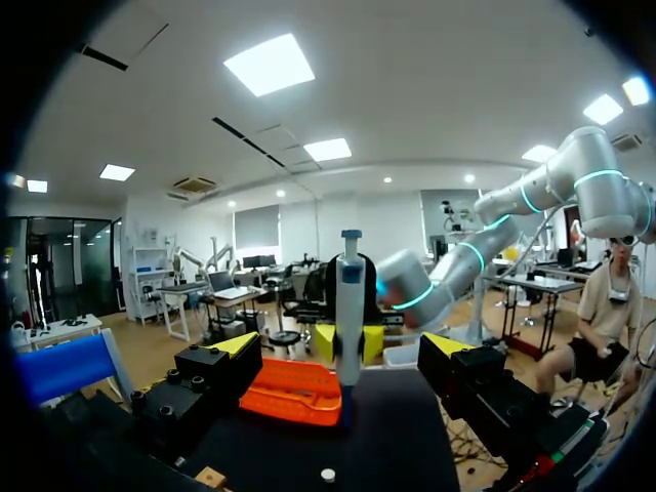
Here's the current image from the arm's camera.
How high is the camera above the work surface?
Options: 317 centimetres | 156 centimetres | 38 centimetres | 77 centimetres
38 centimetres
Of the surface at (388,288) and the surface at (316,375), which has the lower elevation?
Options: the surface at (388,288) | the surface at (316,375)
the surface at (316,375)
